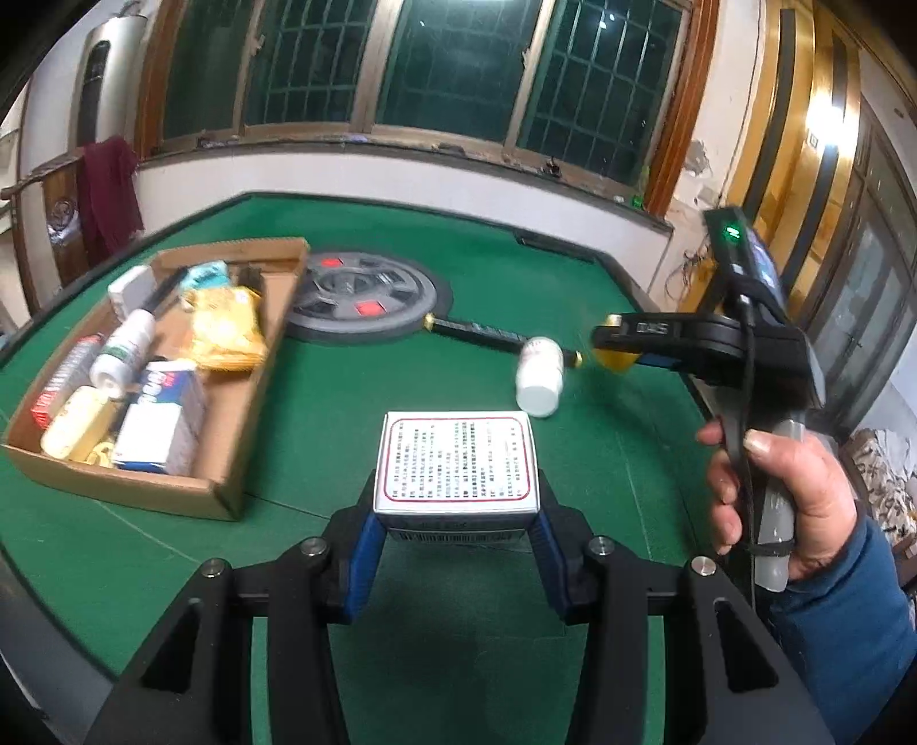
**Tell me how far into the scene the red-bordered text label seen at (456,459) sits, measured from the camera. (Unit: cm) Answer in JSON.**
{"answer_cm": 10.2}

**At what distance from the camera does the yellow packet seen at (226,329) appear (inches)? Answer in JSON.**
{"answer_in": 7.9}

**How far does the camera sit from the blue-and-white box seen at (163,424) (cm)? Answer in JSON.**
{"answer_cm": 13.3}

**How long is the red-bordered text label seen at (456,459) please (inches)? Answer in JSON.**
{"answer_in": 1.7}

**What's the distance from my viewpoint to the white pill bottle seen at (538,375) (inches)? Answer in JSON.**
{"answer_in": 9.7}

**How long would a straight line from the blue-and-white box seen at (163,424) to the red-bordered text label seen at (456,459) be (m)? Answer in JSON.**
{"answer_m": 0.154}

